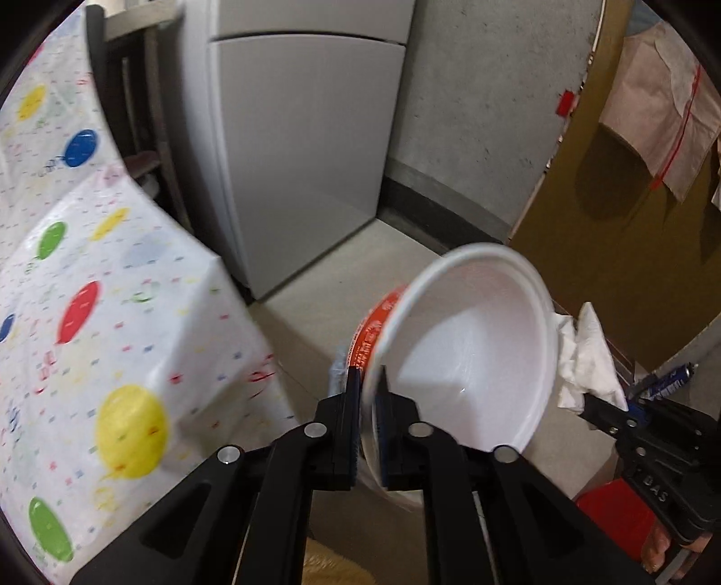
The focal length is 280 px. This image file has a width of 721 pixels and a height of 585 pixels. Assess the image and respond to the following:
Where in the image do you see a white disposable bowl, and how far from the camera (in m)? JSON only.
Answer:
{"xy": [468, 356], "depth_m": 0.176}

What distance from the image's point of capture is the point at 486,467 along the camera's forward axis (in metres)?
0.064

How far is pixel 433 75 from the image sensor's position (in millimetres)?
554

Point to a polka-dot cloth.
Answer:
(90, 315)

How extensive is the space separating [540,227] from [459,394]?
2.155 ft

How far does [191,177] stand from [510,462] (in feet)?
2.228

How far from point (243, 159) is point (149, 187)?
0.795ft

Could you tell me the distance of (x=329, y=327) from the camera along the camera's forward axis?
0.681 m

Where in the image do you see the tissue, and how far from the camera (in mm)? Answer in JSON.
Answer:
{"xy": [585, 356], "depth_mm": 143}

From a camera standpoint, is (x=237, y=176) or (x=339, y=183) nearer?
(x=237, y=176)

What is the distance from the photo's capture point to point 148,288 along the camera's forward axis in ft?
0.398

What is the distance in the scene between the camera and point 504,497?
0.049 meters

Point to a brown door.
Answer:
(608, 225)

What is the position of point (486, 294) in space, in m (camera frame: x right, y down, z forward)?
(0.076, -0.007, 0.160)

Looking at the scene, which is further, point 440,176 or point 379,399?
point 440,176

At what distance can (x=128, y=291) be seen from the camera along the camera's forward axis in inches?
4.69

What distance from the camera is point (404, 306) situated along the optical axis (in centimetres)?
10.1

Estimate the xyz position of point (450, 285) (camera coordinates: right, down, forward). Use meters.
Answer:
(0.049, -0.012, 0.152)

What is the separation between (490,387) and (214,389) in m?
0.174

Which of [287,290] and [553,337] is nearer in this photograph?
[553,337]

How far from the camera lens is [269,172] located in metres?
0.458

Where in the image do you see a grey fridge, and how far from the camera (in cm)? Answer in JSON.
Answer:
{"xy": [293, 158], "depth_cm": 48.0}
